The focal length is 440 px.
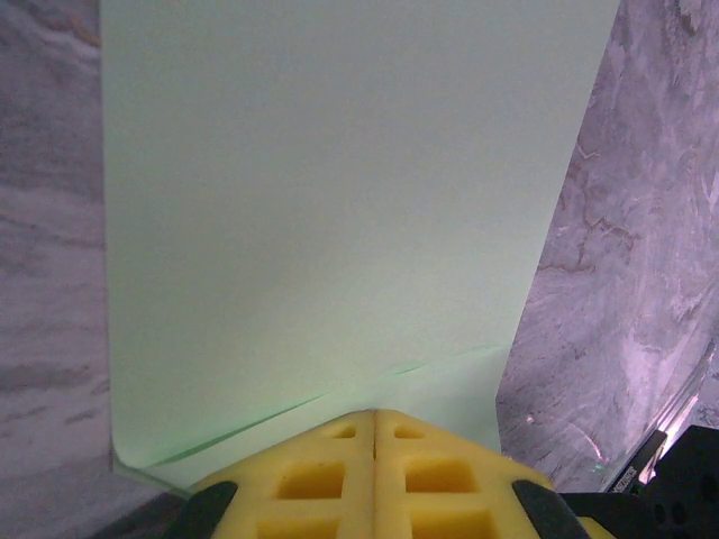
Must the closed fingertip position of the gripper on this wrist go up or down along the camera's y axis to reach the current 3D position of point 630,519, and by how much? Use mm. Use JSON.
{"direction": "down", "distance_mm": 25}

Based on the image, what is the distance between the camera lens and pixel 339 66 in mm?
62

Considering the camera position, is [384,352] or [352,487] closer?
[352,487]

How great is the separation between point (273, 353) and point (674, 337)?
346 millimetres

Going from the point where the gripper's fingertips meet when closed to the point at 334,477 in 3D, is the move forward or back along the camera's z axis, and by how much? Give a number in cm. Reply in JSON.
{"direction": "back", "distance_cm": 2.1}

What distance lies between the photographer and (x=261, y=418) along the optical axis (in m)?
0.072

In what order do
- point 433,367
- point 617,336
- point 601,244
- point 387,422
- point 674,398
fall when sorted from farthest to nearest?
point 674,398, point 617,336, point 601,244, point 433,367, point 387,422

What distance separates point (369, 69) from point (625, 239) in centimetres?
15.0

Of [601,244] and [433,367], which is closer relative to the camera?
[433,367]

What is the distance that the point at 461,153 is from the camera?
0.087m

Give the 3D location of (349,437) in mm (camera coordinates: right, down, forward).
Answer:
(-3, 30, 79)

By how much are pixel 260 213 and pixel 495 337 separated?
0.083 metres

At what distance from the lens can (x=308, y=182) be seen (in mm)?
65

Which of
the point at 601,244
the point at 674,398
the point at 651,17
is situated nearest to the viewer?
the point at 651,17

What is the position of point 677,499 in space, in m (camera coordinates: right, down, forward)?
(0.084, 0.061, 0.117)

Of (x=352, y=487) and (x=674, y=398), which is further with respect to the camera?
(x=674, y=398)

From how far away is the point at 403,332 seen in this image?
0.300 feet

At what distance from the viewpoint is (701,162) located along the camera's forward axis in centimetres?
21.9

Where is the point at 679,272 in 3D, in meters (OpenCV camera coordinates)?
(0.188, 0.001, 0.262)

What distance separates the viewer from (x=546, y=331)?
146 millimetres

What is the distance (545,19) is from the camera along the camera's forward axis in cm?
9.2

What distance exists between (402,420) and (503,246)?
0.166ft

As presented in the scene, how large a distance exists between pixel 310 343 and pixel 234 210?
0.027 metres

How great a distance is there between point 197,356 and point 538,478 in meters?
0.053

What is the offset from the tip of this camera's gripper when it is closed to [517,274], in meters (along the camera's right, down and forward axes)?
(0.040, -0.034, 0.025)

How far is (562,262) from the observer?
5.41 inches

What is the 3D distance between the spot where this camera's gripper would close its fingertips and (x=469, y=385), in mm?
37
